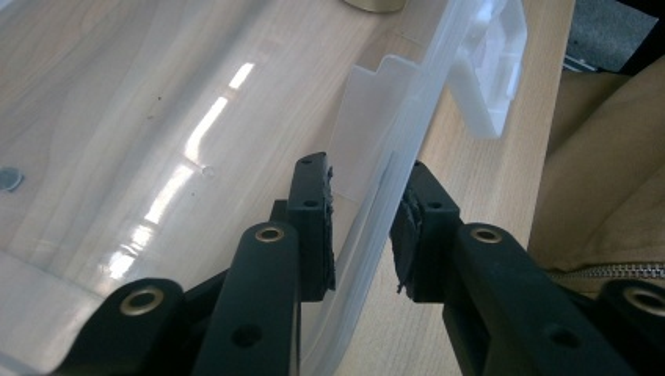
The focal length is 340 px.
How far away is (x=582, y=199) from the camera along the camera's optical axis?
209mm

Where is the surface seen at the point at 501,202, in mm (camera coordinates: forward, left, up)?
(193, -96, -8)

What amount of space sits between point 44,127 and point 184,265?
103 mm

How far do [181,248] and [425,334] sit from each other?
12.4 cm

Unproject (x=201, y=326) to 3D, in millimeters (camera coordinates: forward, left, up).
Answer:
(66, 25, -27)

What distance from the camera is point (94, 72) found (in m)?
0.186

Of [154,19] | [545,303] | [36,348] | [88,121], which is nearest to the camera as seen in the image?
[545,303]

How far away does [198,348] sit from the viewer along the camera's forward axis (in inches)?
2.47

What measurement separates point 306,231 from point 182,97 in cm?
14.5

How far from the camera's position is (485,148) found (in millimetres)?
205

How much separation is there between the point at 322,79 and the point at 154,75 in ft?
0.313

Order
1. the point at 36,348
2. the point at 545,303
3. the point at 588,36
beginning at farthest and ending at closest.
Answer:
the point at 588,36 > the point at 36,348 > the point at 545,303

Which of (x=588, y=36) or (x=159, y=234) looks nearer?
(x=159, y=234)

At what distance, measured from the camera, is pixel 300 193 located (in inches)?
3.45

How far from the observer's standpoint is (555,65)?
0.238 metres

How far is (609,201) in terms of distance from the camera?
0.198m

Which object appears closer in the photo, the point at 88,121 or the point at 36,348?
the point at 36,348

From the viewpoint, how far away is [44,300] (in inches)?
5.75

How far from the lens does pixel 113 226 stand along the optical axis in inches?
6.30

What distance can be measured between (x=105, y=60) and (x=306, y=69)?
0.113 metres

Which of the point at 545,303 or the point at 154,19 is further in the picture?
the point at 154,19

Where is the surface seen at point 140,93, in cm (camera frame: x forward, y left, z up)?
(18.6, 10.6, 5.2)

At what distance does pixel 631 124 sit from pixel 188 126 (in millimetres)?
275
